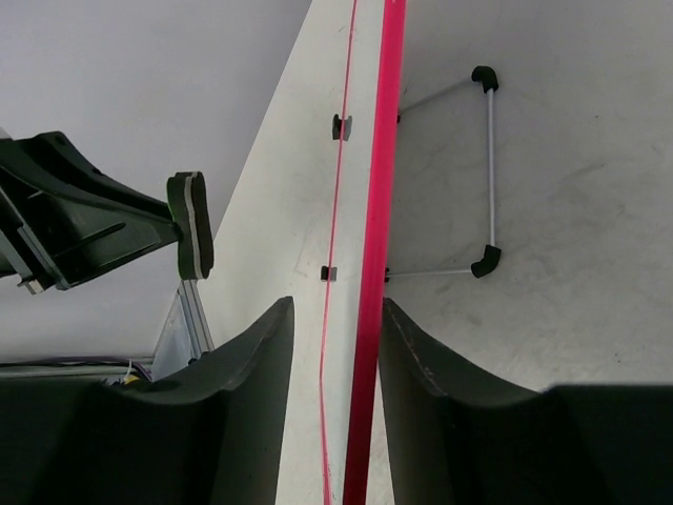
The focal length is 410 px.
What's the range from the camera to point x=160, y=472 (centimeters)? Digits only.

4.8

Which is nearer to us in this shot, point x=392, y=337 or point x=128, y=52?

point x=392, y=337

Estimate how far from the lens point x=333, y=96 is. Give it in centimeters. Digits only.

47.4

If I'm looking through this camera, how far away is point x=165, y=344 (centimeters)? Digits only.

85.3

how far apart point x=333, y=96 and point x=285, y=226
Give it in centimeters. Digits only.

16.7

Say which is more distant from the camera: point x=43, y=402 or point x=285, y=226.

point x=285, y=226

